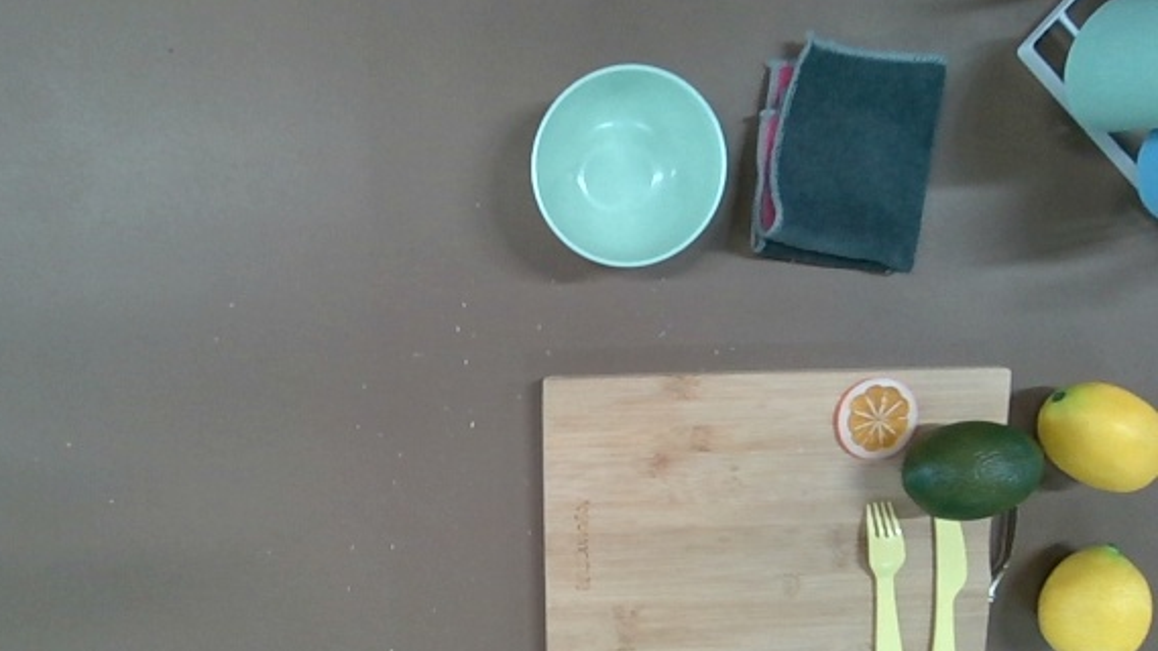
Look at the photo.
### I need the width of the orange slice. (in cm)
5.5

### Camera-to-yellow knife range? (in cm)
56.4

